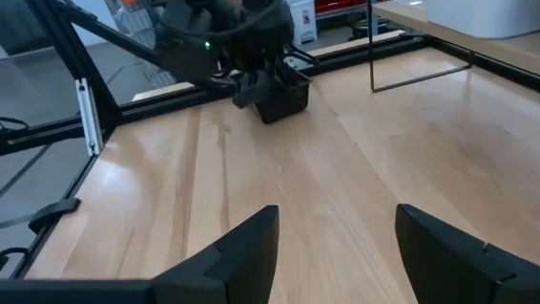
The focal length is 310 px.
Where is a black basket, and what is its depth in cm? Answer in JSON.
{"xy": [287, 102], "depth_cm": 52.7}
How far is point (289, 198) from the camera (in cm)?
36.8
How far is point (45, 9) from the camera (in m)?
0.504
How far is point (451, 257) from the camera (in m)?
0.072
